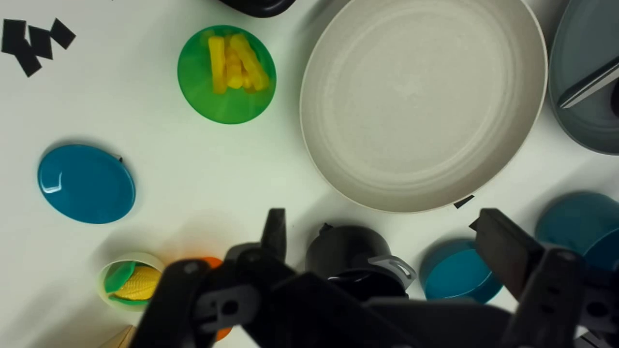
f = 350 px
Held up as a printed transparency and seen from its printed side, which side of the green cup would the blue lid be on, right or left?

left

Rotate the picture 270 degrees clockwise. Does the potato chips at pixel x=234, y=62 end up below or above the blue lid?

above

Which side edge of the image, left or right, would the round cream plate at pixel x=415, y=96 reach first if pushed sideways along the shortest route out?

right

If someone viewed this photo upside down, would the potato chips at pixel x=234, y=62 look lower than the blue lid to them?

yes

